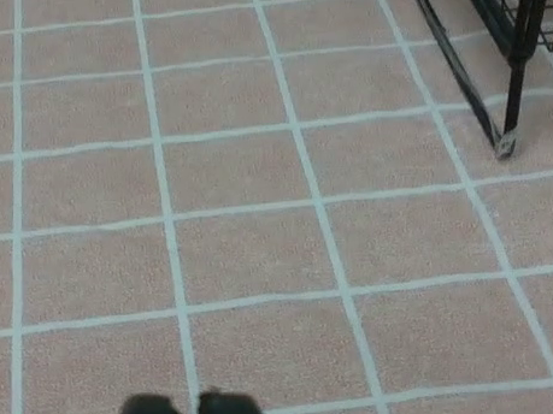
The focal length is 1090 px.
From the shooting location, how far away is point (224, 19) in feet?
1.433

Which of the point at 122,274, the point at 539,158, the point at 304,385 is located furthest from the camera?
the point at 539,158

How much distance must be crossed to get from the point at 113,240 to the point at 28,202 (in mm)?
36

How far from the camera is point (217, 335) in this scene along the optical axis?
0.317 meters

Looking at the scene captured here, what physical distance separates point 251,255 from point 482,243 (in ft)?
0.235

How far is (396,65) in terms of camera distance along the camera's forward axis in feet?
1.362

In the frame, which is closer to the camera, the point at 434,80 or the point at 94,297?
the point at 94,297

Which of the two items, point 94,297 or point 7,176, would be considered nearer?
point 94,297

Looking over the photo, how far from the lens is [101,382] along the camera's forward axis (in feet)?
0.996

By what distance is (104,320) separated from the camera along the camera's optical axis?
0.320 m

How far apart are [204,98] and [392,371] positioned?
13.8 cm

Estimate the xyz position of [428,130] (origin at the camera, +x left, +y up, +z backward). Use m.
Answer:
(-0.053, 0.027, -0.387)

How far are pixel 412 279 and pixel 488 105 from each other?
0.295ft

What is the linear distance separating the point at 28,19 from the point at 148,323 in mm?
174

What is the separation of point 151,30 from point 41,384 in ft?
0.583

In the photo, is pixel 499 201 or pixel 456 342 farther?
pixel 499 201

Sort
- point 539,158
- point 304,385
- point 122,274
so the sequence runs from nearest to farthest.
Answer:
point 304,385 → point 122,274 → point 539,158

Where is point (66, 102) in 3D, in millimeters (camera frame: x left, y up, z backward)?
(77, 39, -397)

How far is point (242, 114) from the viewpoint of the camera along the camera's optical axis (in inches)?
15.47

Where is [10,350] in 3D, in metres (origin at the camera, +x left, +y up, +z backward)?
(0.077, -0.042, -0.311)

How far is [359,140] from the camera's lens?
1.257 ft

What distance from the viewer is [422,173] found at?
370 mm

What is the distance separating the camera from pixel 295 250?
0.342 metres
